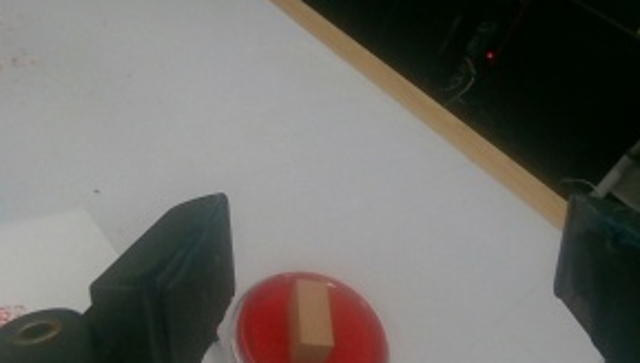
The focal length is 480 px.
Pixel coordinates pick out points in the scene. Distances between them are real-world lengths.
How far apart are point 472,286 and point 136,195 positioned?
0.724 ft

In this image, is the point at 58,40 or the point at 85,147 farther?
the point at 58,40

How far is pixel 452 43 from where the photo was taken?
1777 mm

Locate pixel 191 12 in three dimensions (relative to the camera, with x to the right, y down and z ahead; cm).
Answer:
(-12.8, -17.0, 50.5)

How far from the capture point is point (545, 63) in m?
1.682

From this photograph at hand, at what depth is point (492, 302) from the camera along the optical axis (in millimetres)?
309

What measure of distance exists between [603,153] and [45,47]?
160.5 cm

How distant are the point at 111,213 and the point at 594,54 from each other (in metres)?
1.664

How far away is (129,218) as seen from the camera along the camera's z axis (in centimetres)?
27.6

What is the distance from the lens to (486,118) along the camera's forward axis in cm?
191.0

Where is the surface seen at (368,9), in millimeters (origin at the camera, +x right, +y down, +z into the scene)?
(157, -540, 1545)

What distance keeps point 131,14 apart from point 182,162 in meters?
0.211

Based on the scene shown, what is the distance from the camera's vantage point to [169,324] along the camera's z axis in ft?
0.221

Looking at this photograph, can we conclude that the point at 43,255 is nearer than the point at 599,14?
Yes

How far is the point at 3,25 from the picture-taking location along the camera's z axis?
15.15 inches

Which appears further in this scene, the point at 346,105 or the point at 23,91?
the point at 346,105

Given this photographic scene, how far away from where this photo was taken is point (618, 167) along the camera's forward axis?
145.8 centimetres

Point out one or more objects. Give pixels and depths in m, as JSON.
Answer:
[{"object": "stamp", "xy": [311, 322], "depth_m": 0.210}]
